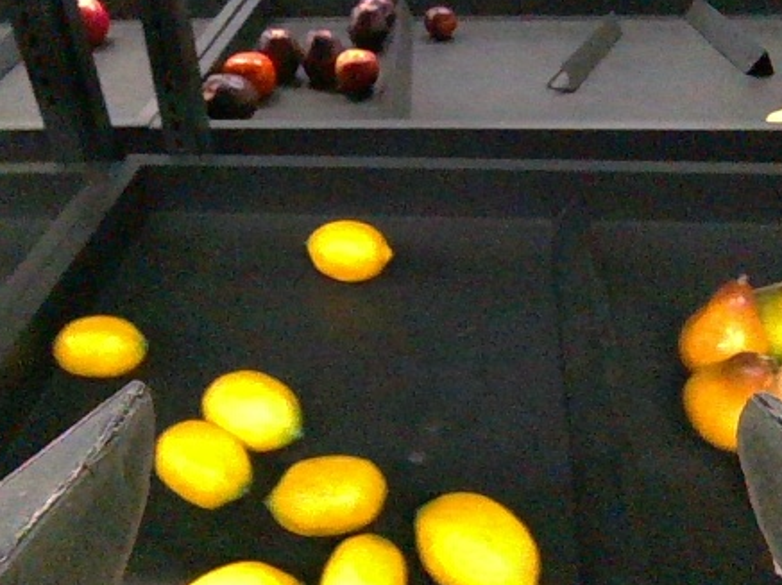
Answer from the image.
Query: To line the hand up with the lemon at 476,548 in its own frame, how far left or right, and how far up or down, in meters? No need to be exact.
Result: Right 0.05 m / down 0.33 m
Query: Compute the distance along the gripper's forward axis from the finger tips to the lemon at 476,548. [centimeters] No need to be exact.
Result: Around 23 cm
